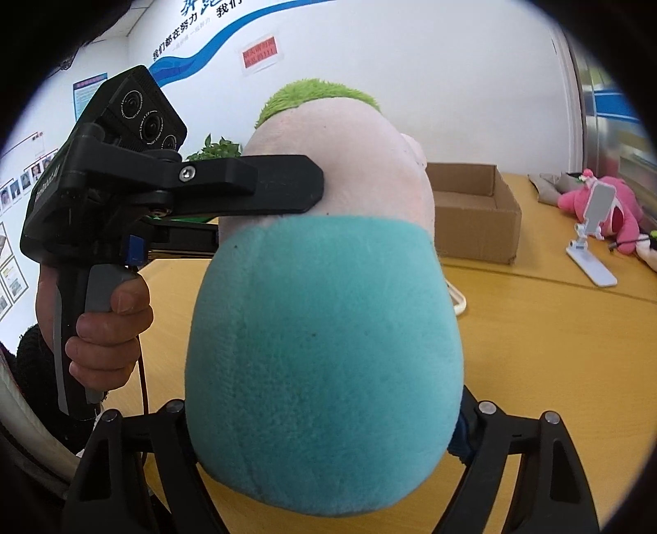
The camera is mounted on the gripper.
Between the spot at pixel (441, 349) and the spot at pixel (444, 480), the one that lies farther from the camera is the spot at pixel (444, 480).
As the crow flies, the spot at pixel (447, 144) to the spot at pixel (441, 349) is 99.4 centimetres.
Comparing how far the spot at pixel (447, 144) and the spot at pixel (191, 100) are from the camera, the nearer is the spot at pixel (447, 144).
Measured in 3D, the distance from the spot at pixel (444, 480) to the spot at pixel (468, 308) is 18.3 centimetres.
